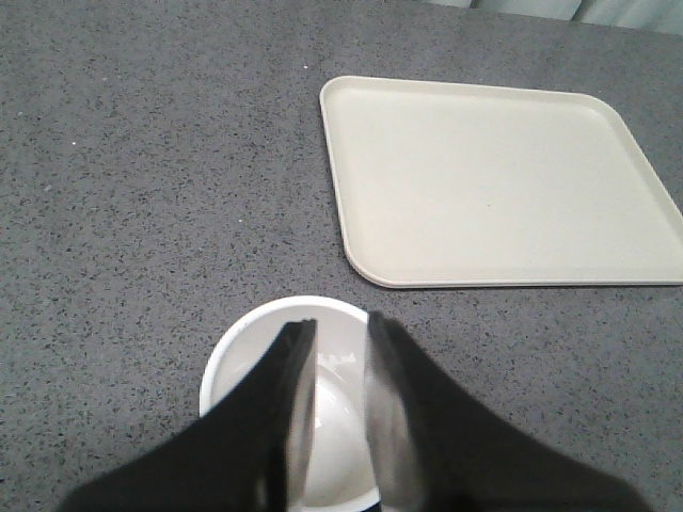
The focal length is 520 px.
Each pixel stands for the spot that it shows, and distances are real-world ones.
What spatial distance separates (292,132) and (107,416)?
0.829ft

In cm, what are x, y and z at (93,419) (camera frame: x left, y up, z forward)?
(13.2, -9.9, 27.9)

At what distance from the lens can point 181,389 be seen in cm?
29.7

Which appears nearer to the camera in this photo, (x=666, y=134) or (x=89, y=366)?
(x=89, y=366)

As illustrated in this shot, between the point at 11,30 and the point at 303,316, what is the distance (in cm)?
37.8

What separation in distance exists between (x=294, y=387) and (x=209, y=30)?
472 millimetres

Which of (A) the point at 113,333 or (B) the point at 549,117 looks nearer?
(A) the point at 113,333

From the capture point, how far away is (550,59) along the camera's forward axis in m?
0.587

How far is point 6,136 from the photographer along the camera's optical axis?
37.4cm

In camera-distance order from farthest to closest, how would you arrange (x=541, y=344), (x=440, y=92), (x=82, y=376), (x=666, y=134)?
(x=666, y=134)
(x=440, y=92)
(x=541, y=344)
(x=82, y=376)

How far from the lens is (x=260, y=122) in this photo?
0.436 meters

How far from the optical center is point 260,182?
1.301 feet

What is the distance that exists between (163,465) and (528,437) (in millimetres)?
48

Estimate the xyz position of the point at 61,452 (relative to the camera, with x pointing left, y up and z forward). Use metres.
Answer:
(0.142, -0.112, 0.267)

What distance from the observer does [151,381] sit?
296 mm

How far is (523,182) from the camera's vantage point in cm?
45.4

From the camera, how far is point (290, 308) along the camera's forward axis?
24.8 centimetres

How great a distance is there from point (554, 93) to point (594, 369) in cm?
28.6

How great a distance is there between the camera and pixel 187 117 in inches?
16.57

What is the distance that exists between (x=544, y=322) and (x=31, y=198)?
1.184 feet

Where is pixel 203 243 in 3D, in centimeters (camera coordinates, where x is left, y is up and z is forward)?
(9.4, -0.8, 35.5)

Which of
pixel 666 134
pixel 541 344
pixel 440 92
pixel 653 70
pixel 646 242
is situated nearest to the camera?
pixel 541 344

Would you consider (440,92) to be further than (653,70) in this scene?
No
